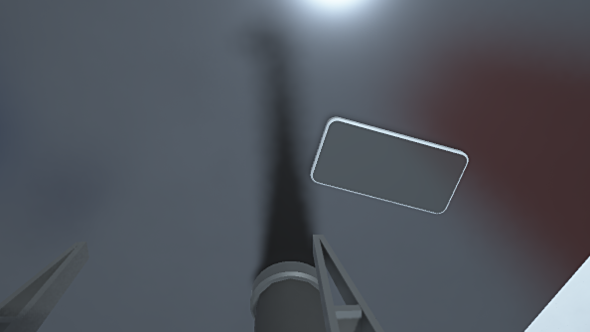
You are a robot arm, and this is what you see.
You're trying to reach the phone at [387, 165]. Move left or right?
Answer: Right, no doubt.
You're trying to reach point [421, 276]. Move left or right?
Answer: Right, no doubt.
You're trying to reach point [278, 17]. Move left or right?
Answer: Right, no doubt.
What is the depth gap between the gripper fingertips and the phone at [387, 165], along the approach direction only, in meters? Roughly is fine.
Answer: It's 0.25 meters.
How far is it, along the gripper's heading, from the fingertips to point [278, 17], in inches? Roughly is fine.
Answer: Something like 10 inches.
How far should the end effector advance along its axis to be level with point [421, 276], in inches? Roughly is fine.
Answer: 10 inches along the approach axis.
